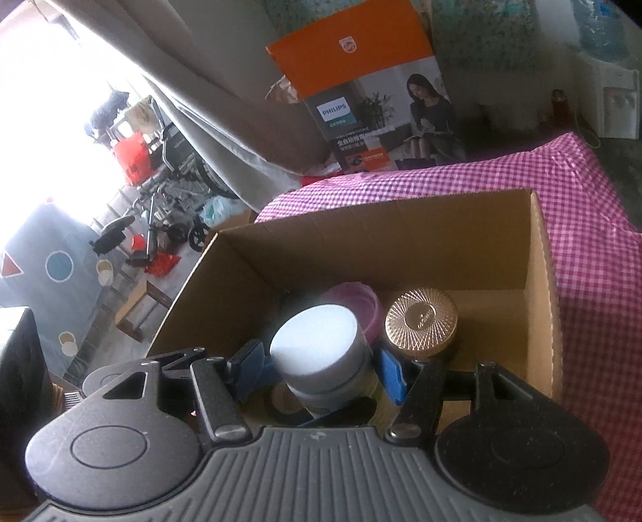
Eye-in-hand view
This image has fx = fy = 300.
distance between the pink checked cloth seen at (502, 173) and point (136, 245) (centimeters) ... 171.5
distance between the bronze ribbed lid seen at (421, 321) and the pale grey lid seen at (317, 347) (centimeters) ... 10.6
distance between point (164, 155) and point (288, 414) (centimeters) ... 144.5
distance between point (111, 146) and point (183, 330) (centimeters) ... 191.6
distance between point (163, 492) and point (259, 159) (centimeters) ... 121.8
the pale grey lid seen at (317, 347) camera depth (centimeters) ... 12.3
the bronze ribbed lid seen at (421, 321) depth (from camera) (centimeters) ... 20.0
